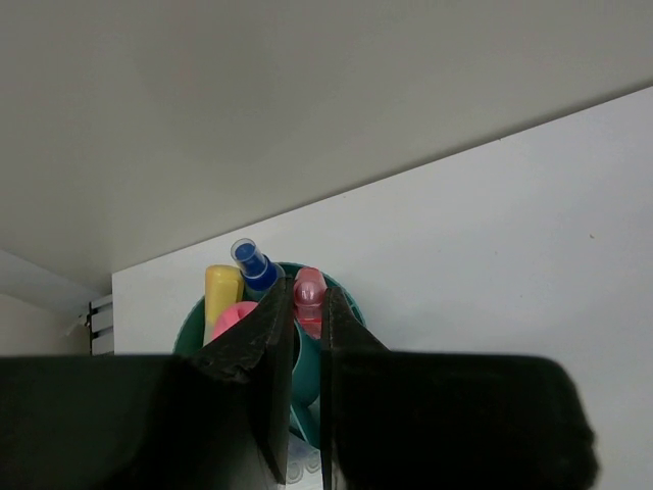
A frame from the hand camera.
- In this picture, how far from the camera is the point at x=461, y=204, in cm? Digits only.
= 42.5
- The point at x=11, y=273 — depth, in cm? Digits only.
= 38.0
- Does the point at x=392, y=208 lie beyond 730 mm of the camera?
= no
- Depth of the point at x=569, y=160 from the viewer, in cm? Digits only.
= 42.8
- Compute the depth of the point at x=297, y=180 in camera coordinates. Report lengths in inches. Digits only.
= 16.4
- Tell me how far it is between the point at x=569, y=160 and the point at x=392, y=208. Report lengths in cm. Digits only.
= 19.8
